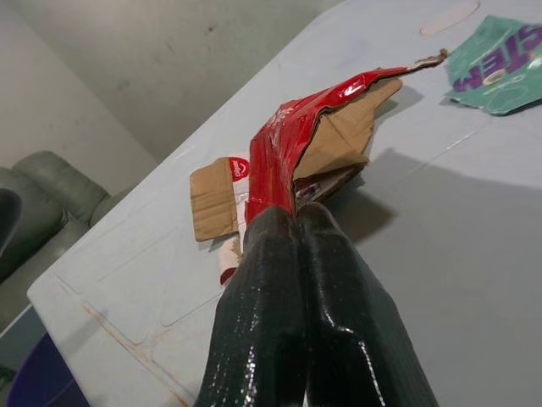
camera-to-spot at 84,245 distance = 41.7 cm
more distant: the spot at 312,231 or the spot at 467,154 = The spot at 467,154
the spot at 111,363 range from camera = 20.1 cm
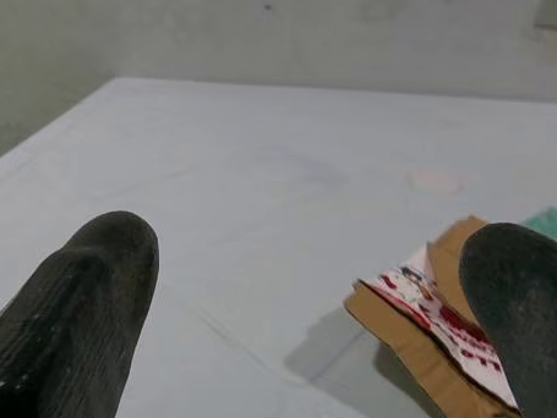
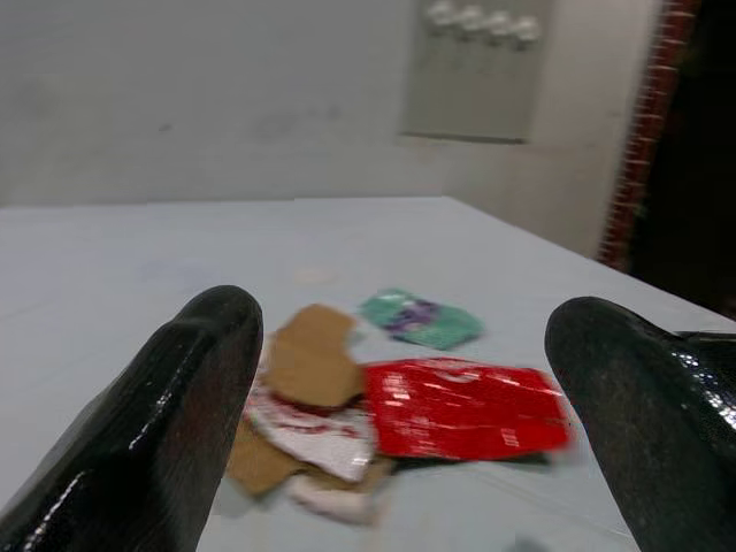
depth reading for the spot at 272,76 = 83.4 cm
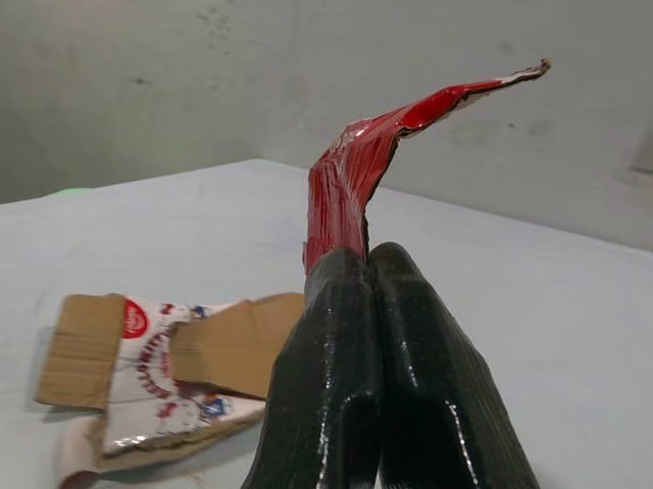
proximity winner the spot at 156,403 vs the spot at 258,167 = The spot at 156,403
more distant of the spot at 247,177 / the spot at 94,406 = The spot at 247,177
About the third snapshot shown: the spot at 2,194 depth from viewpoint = 84.9 cm
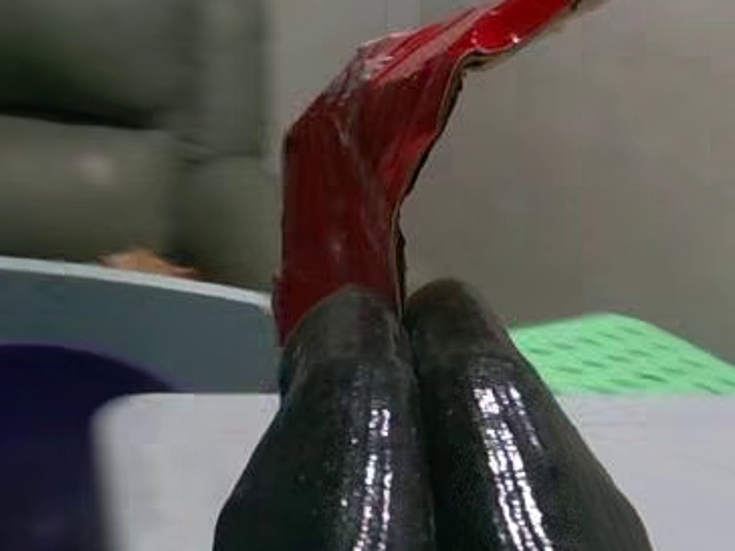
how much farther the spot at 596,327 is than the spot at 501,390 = 83.5 cm
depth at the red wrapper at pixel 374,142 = 12.0 cm
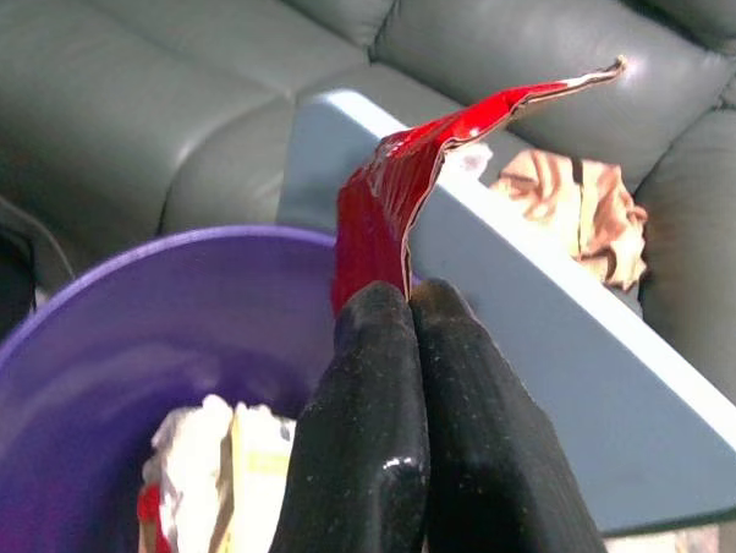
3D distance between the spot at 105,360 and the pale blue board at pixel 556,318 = 27.9 cm
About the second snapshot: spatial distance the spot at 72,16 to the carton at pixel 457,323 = 81.1 cm
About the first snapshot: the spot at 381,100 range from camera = 22.8 cm
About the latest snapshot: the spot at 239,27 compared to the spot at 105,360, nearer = The spot at 105,360
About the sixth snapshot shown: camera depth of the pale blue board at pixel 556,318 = 30.9 cm
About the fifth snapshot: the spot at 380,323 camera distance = 8.2 cm
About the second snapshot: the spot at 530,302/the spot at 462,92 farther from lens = The spot at 462,92
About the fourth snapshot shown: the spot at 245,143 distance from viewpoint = 89.6 cm
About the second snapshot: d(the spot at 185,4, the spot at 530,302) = 84.4 cm
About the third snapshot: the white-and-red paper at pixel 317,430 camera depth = 25.6 cm
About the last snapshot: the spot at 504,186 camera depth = 68.4 cm
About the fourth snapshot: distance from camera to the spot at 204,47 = 87.8 cm
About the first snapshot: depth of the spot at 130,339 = 20.8 cm
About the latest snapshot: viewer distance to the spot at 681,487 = 30.4 cm
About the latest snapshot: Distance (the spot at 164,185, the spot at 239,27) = 35.3 cm
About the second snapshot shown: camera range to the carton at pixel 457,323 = 25.0 cm
